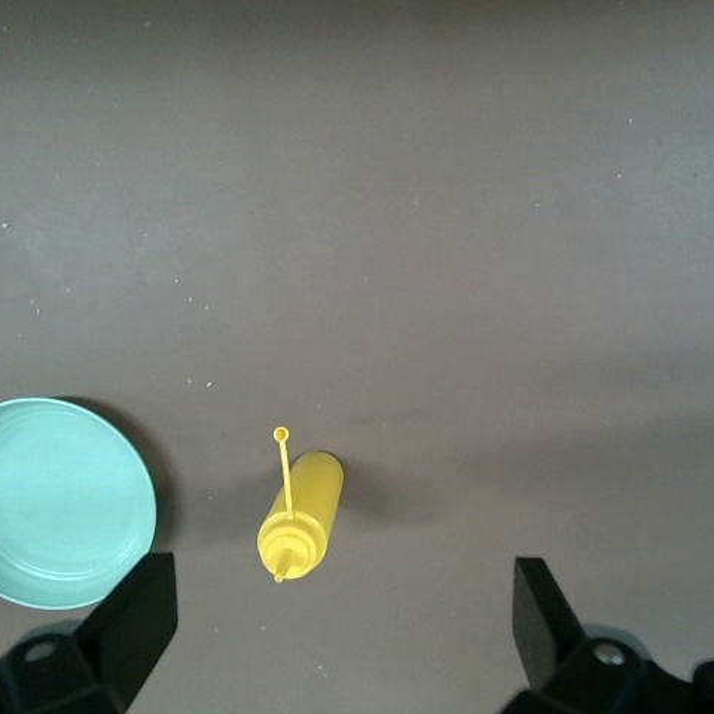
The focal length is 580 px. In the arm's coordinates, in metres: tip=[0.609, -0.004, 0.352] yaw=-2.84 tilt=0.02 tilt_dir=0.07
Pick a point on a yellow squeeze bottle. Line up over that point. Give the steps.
Yellow squeeze bottle: pixel (301, 515)
Going straight down, the gripper lands at: (382, 382)
Offset right in the picture ≈ -0.052 m
Offset up in the picture ≈ -0.070 m
Picture right, in the arm's axes = (cos(yaw), sin(yaw)) = (cos(-2.84), sin(-2.84)) = (-0.955, -0.297)
Picture up, in the arm's axes = (-sin(yaw), cos(yaw)) = (0.297, -0.955)
Move = offset right × picture right + offset up × picture up = -0.052 × (-0.955, -0.297) + (-0.070) × (0.297, -0.955) = (0.029, 0.082) m
New position = tip + move = (0.609, -0.004) + (0.029, 0.082) = (0.638, 0.078) m
Length of the move = √(0.029² + 0.082²) = 0.087 m
Lined up before the move (within 0.02 m)? 0.087 ≥ 0.02, so no
